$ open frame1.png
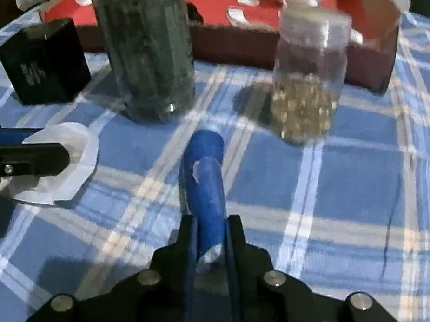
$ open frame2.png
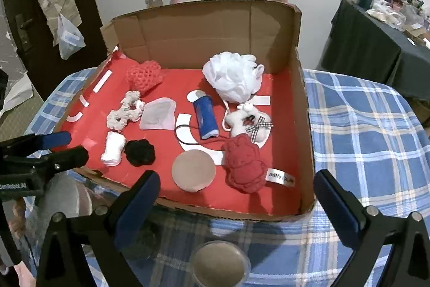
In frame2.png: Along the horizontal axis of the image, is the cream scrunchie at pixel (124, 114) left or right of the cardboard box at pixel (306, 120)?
left
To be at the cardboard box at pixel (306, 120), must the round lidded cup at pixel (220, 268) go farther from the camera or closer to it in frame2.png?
farther
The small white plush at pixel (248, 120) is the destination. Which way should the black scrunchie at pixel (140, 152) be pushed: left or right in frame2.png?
right
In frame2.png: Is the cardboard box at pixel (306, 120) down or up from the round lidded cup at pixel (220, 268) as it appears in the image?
up
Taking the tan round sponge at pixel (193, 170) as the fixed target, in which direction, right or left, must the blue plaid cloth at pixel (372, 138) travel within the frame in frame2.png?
left
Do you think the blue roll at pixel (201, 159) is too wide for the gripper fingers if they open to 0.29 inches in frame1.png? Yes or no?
yes
